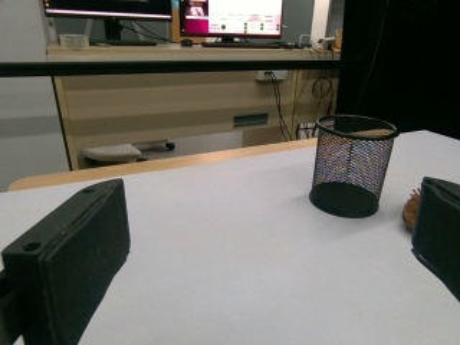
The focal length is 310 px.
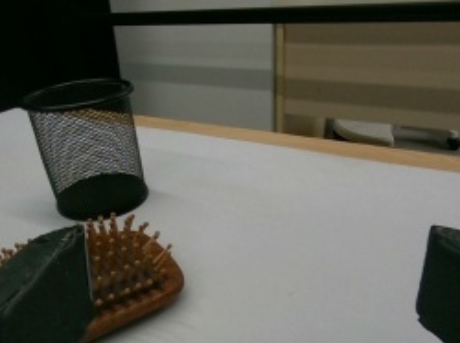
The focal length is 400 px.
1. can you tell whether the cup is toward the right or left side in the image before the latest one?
Right.
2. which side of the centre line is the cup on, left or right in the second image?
Left.
